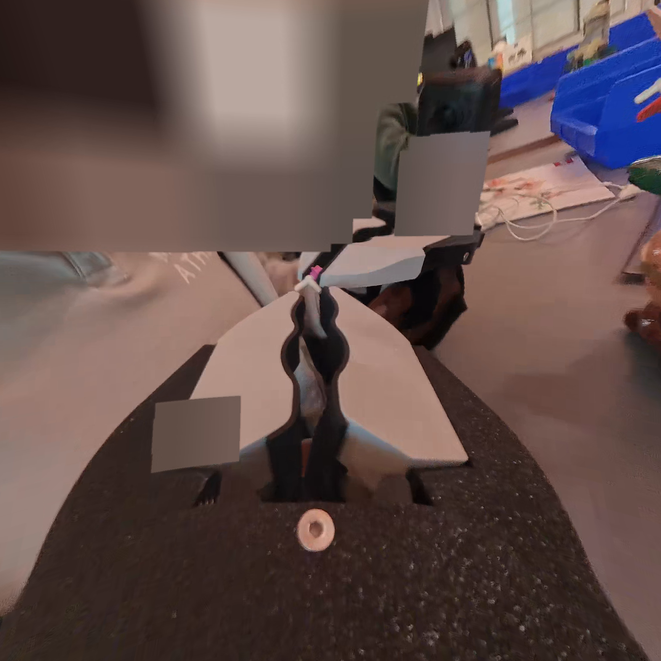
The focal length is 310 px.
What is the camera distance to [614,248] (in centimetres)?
27.9

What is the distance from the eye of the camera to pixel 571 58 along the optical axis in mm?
873

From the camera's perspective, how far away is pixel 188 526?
50 millimetres

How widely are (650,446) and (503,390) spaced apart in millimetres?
67

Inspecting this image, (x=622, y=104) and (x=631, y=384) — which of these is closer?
(x=631, y=384)

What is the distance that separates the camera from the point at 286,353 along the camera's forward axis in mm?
91

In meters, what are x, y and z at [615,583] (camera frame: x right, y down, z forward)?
(0.106, 0.094, 0.124)

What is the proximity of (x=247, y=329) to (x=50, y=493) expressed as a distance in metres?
0.118

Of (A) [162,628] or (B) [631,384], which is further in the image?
(B) [631,384]

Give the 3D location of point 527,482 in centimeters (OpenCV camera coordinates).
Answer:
(3.8, 2.9, 6.3)

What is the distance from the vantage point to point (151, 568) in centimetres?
4.5

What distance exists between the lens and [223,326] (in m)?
0.217

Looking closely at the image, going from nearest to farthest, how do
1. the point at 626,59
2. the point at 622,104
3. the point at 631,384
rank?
1. the point at 631,384
2. the point at 622,104
3. the point at 626,59

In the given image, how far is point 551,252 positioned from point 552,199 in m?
0.143

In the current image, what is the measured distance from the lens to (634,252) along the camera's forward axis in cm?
25.9

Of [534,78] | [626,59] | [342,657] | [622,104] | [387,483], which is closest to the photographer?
[342,657]

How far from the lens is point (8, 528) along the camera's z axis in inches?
4.69

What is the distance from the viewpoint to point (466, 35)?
177.85 inches

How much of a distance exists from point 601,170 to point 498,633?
574mm

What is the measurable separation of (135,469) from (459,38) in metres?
6.492

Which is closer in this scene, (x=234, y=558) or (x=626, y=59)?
(x=234, y=558)

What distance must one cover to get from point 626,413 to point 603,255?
17.4 centimetres

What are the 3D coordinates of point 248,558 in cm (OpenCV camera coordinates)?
(-1.3, 3.4, 4.7)
